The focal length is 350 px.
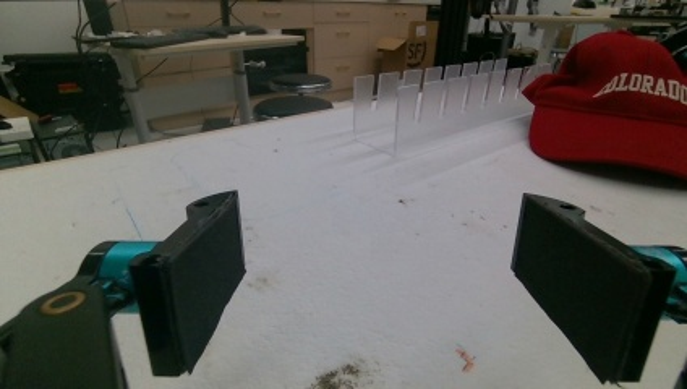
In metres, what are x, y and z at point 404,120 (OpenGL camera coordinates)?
(0.059, 0.072, -0.346)

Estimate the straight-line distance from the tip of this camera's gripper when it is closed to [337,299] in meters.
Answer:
0.085

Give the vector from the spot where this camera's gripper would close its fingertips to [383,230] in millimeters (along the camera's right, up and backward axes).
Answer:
(17, -17, -125)

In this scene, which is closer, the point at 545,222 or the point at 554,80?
the point at 545,222

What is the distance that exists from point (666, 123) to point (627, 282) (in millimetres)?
377

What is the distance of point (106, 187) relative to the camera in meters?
0.290

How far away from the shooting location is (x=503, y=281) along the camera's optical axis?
196 millimetres

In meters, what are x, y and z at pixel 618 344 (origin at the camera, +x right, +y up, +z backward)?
(0.052, -0.028, -0.066)

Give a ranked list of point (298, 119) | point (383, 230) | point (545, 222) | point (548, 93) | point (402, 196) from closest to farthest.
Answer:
1. point (545, 222)
2. point (383, 230)
3. point (402, 196)
4. point (548, 93)
5. point (298, 119)

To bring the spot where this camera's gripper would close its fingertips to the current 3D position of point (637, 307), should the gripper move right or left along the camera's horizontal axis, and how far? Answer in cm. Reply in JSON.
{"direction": "right", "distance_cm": 4.2}

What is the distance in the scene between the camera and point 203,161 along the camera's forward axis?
1.112 feet

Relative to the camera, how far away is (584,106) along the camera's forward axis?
1.192 feet

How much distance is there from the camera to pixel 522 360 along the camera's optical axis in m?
0.152

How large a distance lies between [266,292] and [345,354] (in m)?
0.056

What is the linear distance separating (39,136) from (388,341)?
5.622 ft

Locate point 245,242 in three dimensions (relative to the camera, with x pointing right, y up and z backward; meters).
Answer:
(-0.063, -0.031, -0.226)

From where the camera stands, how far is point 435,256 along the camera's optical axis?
0.704 feet

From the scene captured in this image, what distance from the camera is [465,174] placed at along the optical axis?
31.9 centimetres

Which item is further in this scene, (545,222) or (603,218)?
(603,218)

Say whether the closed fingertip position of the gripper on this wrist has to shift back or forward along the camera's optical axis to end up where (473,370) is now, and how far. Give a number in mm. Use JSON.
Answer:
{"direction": "forward", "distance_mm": 34}

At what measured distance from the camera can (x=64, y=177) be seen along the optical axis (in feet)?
1.001

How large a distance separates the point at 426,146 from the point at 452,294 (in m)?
0.220

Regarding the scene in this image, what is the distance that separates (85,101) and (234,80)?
3.242 ft

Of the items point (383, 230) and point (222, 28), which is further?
point (222, 28)

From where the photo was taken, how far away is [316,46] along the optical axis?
9.451 feet

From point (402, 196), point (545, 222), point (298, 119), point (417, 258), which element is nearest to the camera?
point (545, 222)

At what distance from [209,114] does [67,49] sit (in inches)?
35.42
